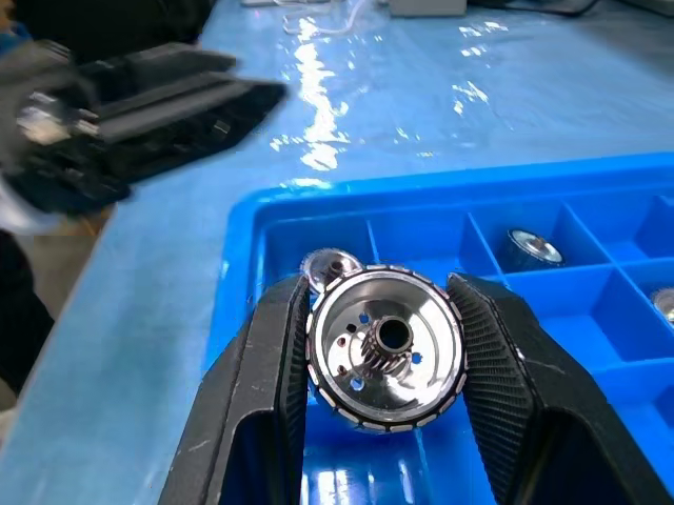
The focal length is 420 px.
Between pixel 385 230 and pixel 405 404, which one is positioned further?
pixel 385 230

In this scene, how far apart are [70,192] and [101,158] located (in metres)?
0.023

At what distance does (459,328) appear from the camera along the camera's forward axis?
8.6cm

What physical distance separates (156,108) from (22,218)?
0.218 ft

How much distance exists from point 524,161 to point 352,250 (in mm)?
197

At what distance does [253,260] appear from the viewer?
19.4 cm

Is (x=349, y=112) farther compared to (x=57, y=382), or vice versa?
(x=349, y=112)

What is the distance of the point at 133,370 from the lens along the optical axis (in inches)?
7.89

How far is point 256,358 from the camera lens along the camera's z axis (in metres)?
0.067

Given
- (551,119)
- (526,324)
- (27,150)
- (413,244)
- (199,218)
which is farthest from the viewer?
(551,119)

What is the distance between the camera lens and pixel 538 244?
0.217 m

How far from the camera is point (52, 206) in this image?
0.149m

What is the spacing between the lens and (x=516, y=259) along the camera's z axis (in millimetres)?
212

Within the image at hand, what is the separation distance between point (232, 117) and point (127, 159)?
0.038 metres

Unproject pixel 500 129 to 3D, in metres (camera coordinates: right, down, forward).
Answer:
(0.154, -0.114, 0.379)

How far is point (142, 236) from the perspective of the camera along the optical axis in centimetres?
28.2

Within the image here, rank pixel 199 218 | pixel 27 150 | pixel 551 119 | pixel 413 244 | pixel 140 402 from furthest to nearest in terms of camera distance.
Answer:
1. pixel 551 119
2. pixel 199 218
3. pixel 413 244
4. pixel 140 402
5. pixel 27 150

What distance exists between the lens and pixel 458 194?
8.45 inches

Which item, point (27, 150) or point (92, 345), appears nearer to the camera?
point (27, 150)

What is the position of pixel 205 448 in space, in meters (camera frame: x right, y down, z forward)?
(-0.017, 0.026, 0.055)

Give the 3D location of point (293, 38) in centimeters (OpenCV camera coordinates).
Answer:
(-6.1, -32.9, 62.6)

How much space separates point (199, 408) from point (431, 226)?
0.597 ft

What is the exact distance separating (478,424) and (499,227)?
167 millimetres
